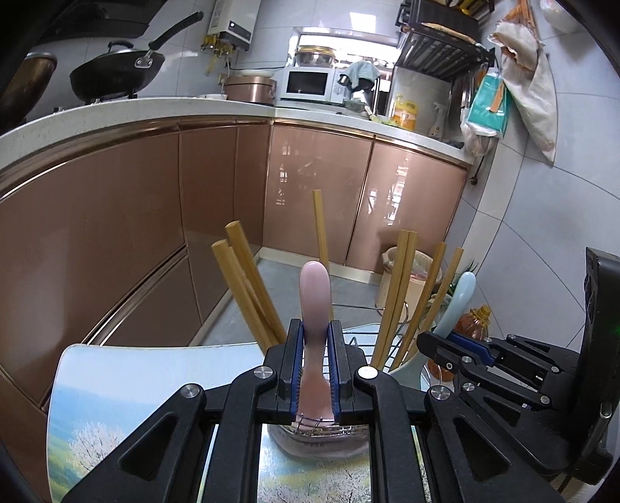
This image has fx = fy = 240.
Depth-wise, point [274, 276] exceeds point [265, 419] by 1143 millimetres.
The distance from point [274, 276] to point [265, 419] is 1159 millimetres.
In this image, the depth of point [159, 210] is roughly 443 millimetres.
